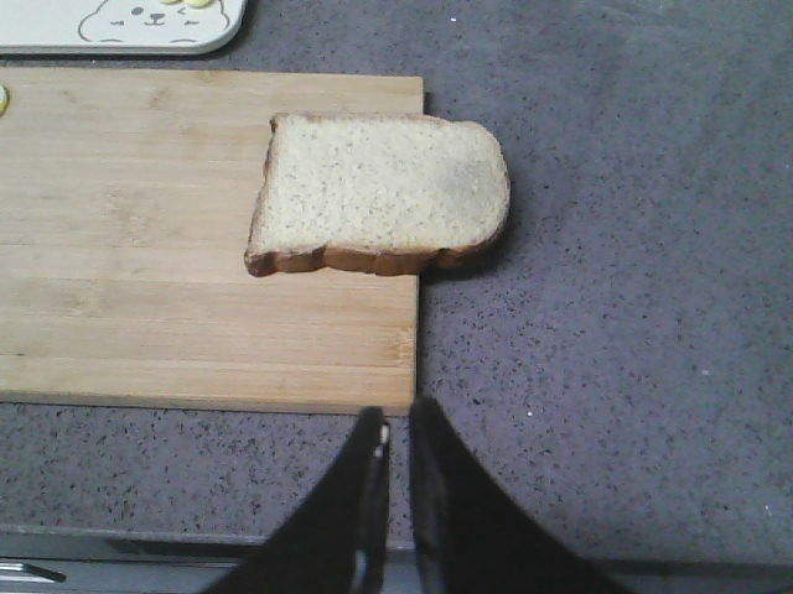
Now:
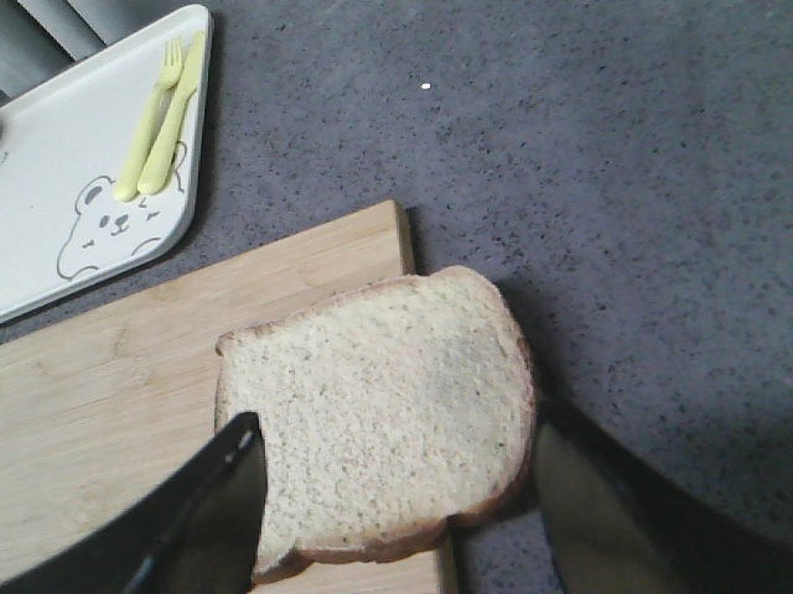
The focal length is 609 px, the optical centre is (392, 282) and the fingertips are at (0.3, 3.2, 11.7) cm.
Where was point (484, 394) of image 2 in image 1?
[477, 195]
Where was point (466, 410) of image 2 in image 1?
[463, 200]
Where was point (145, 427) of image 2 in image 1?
[181, 161]
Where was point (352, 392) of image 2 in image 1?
[383, 172]
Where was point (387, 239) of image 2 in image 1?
[412, 99]
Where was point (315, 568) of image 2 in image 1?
[325, 271]
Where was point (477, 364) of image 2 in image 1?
[476, 178]
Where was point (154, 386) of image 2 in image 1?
[192, 137]
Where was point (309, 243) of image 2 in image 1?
[346, 83]
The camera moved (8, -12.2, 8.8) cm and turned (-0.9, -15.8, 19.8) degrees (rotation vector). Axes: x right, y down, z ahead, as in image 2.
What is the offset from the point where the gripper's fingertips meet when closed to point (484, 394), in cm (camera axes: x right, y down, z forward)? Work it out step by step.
Match in image 1: (477, 195)
Lens distortion: small
Without the rotation = (477, 195) rotated by (0.9, 15.8, -19.8) degrees = (616, 123)
Disparity in y = 123 - 394 = -271 px
Pixels from centre = 123 - 282 = -159 px
Depth = (focal length * move down - pixels from centre * move ahead) / disparity = (609 * (-12.2) - (-159) * 8.8) / (-271) = (-7429.8 - (-1399.2)) / (-271) = -6030.6 / (-271) = 22.3 cm
Right of the camera = (x - centre x) * depth / focal length = (484 - 392) * 22.3 / 609 = 3.4 cm
Down from the camera = (y - centre y) * depth / focal length = (394 - 282) * 22.3 / 609 = 4.1 cm
Offset = (right, down, depth) - fingertips = (3.4, 4.1, 22.3) - (0.3, 3.2, 11.7) = (3.1, 0.9, 10.6) cm
Between the fingers? no
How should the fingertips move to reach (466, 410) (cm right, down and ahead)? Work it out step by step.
Match in image 1: (463, 200)
Lens distortion: small
Without the rotation = (463, 200) rotated by (0.9, 15.8, -19.8) degrees = (603, 134)
Disparity in y = 134 - 410 = -276 px
Pixels from centre = 134 - 282 = -148 px
Depth = (focal length * move down - pixels from centre * move ahead) / disparity = (609 * (-12.2) - (-148) * 8.8) / (-276) = (-7429.8 - (-1302.4)) / (-276) = -6127.4 / (-276) = 22.2 cm
Right of the camera = (x - centre x) * depth / focal length = (466 - 392) * 22.2 / 609 = 2.7 cm
Down from the camera = (y - centre y) * depth / focal length = (410 - 282) * 22.2 / 609 = 4.7 cm
Offset = (right, down, depth) - fingertips = (2.7, 4.7, 22.2) - (0.3, 3.2, 11.7) = (2.4, 1.5, 10.5) cm
Between the fingers? no
